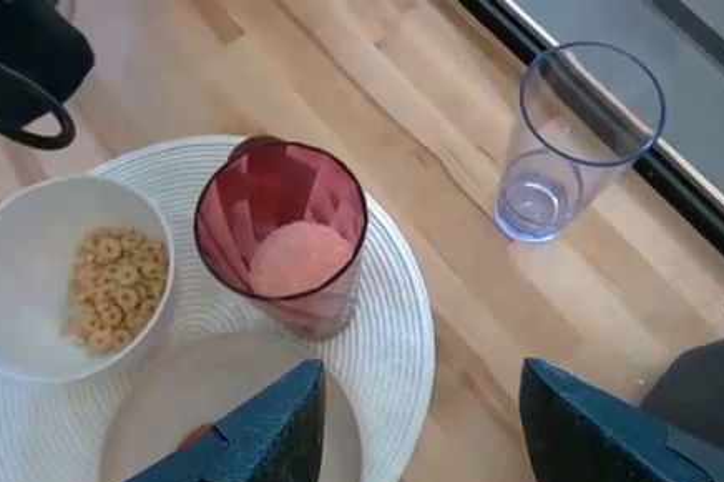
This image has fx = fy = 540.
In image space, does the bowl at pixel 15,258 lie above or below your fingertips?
Above
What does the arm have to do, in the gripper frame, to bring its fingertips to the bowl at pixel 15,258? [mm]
Left by 281 millimetres; down by 54 millimetres; forward by 283 millimetres
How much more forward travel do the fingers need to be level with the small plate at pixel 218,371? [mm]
269 millimetres
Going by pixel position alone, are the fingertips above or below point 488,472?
Above
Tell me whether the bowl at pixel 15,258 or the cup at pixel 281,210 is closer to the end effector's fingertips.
The cup
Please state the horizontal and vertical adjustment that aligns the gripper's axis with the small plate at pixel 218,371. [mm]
Left by 136 millimetres; down by 139 millimetres
